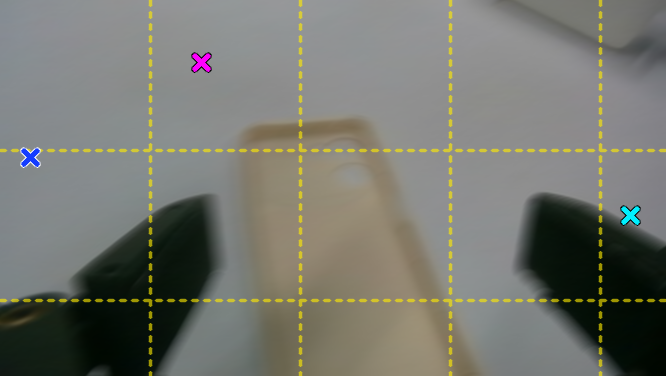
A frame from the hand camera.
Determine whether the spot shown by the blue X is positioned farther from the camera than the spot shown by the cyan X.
No.
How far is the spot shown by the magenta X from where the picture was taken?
25.3cm.
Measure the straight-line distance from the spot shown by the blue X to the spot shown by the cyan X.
36.1cm.
